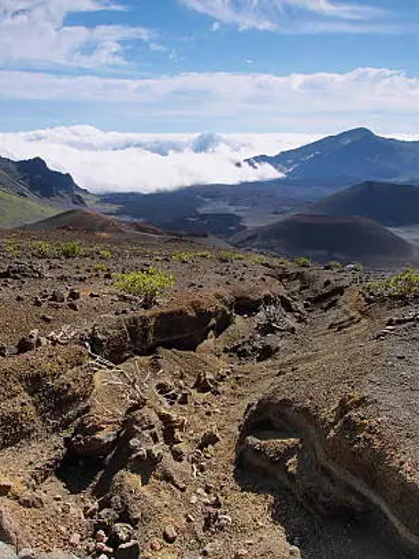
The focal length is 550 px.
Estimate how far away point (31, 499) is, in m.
7.133
